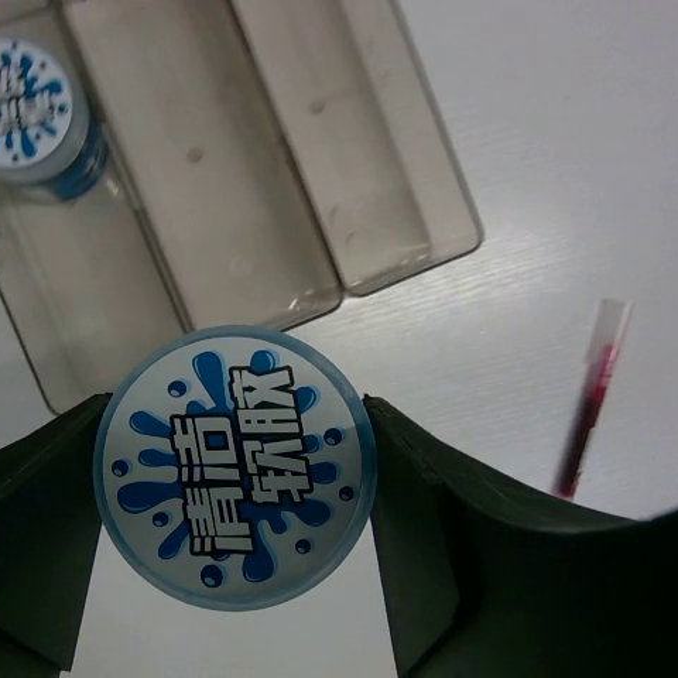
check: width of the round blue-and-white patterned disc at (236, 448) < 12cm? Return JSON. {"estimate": true}
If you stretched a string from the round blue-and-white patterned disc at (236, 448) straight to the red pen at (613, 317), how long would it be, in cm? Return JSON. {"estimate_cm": 33.1}
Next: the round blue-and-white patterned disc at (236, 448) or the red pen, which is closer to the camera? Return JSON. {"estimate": "round blue-and-white patterned disc"}
